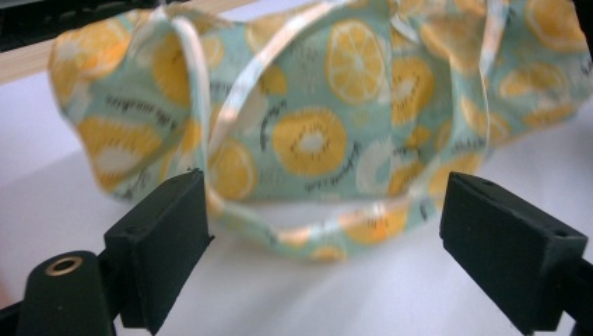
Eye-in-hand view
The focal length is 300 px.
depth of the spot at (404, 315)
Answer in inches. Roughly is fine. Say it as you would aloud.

Seven inches.

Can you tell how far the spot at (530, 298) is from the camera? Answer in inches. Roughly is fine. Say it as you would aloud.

Three inches.

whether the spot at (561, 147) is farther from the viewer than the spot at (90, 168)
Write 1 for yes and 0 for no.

1

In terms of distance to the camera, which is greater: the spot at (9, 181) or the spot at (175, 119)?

The spot at (9, 181).

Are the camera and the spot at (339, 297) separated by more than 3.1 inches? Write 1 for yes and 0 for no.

1

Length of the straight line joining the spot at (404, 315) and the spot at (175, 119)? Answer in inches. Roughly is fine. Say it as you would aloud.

Seven inches.

